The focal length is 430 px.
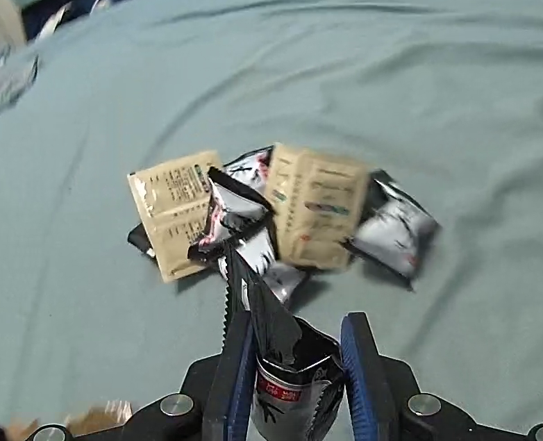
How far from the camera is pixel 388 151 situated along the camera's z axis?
34.2 cm

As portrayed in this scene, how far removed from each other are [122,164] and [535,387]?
1.367 ft

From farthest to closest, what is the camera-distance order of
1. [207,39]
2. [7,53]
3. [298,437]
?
[7,53], [207,39], [298,437]

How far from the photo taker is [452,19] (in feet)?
1.49

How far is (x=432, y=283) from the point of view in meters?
0.26

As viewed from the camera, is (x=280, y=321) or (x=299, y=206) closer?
(x=280, y=321)

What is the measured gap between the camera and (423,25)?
45.6cm

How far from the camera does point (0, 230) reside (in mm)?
430

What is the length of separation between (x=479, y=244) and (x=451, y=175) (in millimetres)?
67

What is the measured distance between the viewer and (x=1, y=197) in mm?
476

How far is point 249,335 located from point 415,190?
24.0 cm

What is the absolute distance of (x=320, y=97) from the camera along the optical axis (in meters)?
0.41

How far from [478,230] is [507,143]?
3.73 inches

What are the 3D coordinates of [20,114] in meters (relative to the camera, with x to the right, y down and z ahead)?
(-0.440, -0.182, 0.639)

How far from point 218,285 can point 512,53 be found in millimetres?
379

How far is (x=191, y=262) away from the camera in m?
0.30

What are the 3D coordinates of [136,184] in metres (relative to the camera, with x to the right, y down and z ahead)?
(-0.105, -0.028, 0.321)

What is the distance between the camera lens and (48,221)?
1.347ft

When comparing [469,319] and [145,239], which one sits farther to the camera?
[145,239]

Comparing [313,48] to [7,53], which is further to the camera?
[7,53]

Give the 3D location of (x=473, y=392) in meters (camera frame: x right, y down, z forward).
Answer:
(0.112, 0.097, 0.208)

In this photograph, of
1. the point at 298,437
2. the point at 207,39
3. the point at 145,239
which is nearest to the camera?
the point at 298,437

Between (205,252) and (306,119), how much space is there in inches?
6.72
